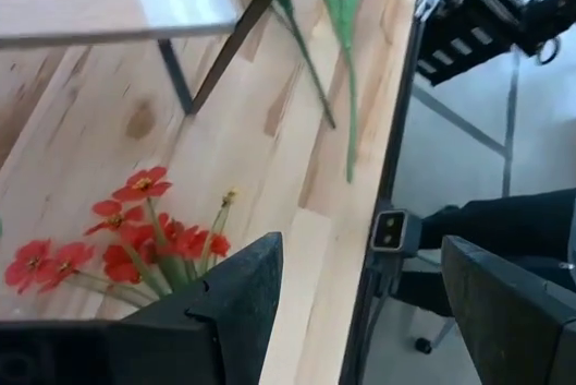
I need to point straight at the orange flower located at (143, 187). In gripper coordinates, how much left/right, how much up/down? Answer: 13.9cm left, then 2.2cm down.
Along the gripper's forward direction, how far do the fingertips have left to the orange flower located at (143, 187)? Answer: Around 12.4cm.
